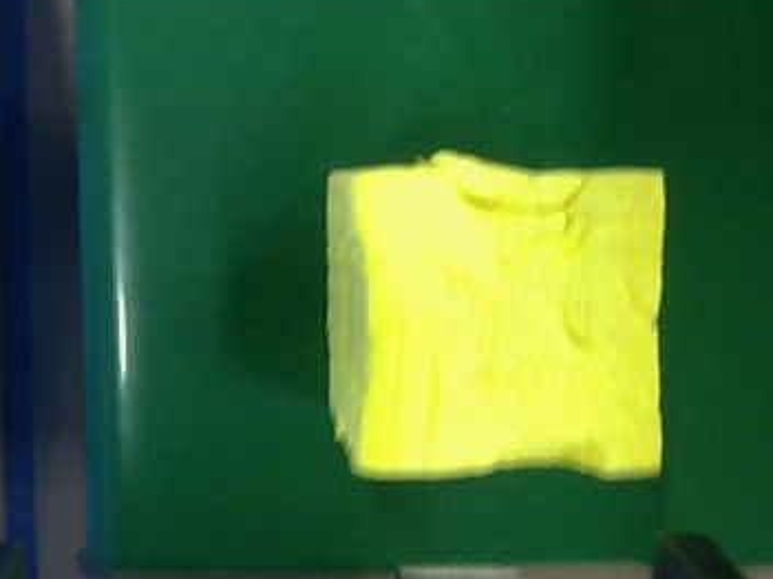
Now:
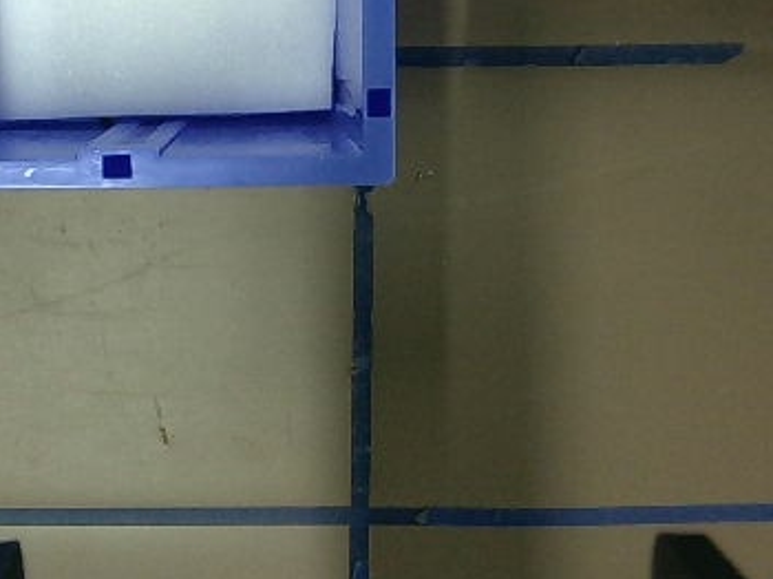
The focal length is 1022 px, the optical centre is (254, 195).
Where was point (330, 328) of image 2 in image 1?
out of view
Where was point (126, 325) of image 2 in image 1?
out of view
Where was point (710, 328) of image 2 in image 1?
out of view
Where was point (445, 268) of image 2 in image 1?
out of view
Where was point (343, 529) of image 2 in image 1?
out of view
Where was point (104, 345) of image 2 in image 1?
out of view
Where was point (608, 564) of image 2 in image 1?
out of view
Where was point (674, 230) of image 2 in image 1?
out of view
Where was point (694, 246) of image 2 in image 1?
out of view
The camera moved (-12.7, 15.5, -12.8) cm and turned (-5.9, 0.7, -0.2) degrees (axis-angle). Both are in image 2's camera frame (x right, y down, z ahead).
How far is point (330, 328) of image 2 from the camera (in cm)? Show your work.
Match in image 1: out of view, so can't triangulate
Depth by eye: about 51.5 cm
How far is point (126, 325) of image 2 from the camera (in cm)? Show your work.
Match in image 1: out of view, so can't triangulate
Depth by eye: about 51.7 cm
